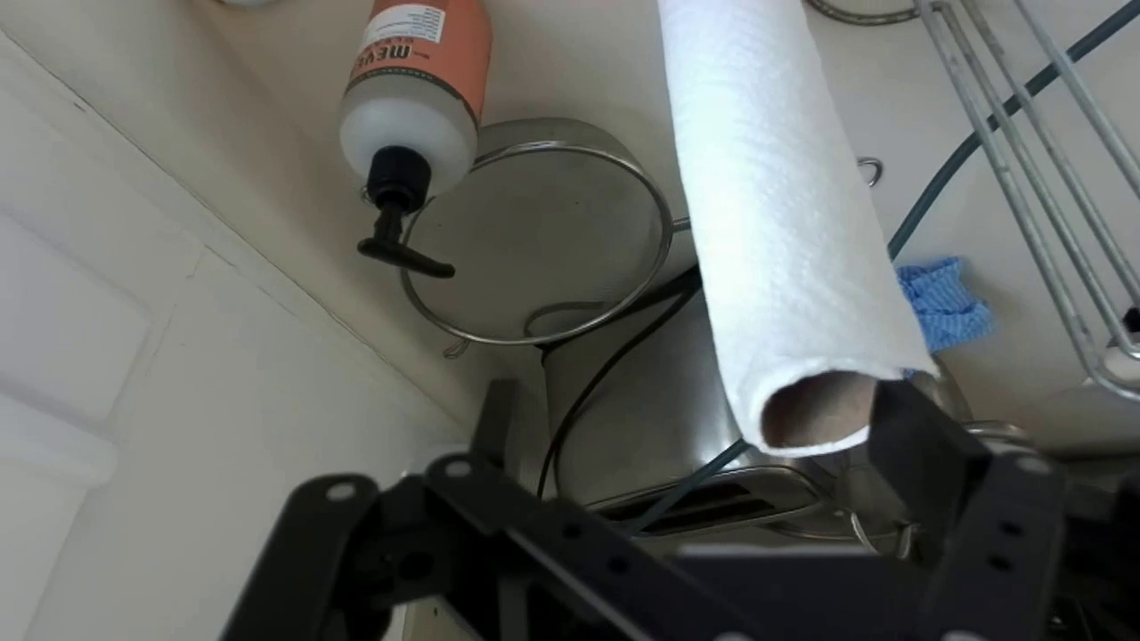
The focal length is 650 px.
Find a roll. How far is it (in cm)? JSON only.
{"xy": [792, 223], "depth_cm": 17.9}
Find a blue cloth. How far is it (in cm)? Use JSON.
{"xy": [946, 304], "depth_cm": 53.1}
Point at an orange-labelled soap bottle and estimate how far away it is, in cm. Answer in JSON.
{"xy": [418, 79], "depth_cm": 28.9}
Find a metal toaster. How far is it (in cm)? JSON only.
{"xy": [640, 390], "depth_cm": 52.7}
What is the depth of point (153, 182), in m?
0.351
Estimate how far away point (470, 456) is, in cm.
11.9
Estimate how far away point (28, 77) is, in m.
0.298
